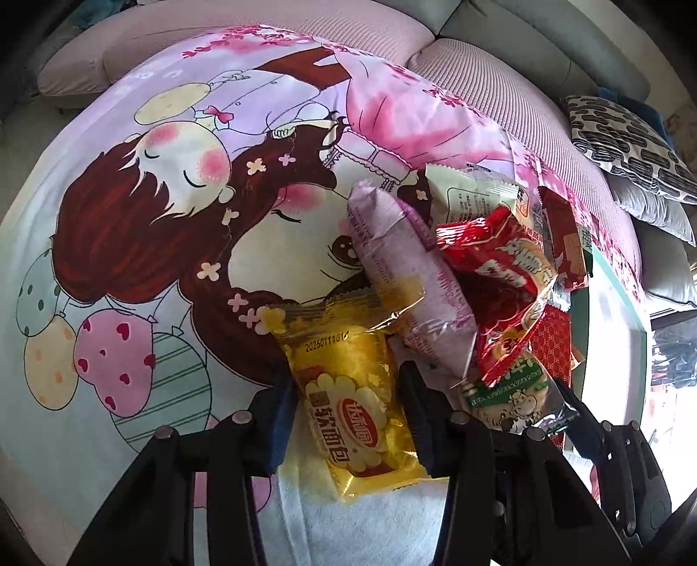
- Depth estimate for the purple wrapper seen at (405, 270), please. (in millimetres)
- approx. 115 millimetres
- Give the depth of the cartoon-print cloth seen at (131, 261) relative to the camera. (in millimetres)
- approx. 117 millimetres
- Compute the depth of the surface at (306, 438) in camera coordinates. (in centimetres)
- approx. 12.3 centimetres
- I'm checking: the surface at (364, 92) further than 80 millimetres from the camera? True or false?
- true
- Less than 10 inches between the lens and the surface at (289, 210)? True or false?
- true
